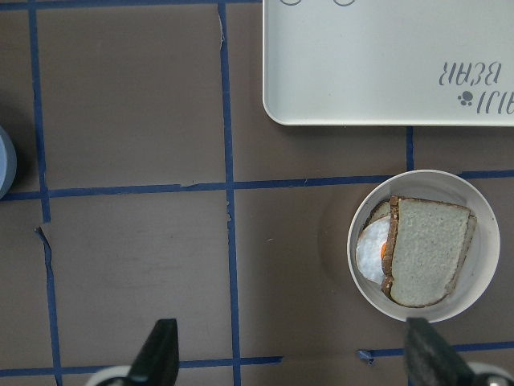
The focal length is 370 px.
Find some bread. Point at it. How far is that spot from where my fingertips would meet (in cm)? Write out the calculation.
Where the fingertips would meet: pixel (287, 327), depth: about 16.0 cm
Bread: pixel (430, 232), depth: about 46.8 cm
Forward = object depth - fingertip depth = 46.8 - 16.0 = 30.8 cm
Right of the fingertips: about 20.3 cm
Down from the fingertips: about -0.7 cm
Distance = sqrt(forward^2 + right^2 + down^2) = sqrt(30.8^2 + 20.3^2 + (-0.7)^2) = 36.9 cm
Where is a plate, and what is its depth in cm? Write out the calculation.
Position in the image: (436, 185)
Edges: (348, 241), (499, 249)
Apparent size = sqrt((499 - 348)^2 + (249 - 241)^2) = 151 px
Physical size: about 19.9 cm
Distance from the camera = focal length * physical size / apparent size = 370 * 19.9 / 151 = 48.8 cm
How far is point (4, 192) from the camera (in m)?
0.465
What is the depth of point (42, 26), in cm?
47.4
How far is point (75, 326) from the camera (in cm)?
49.9
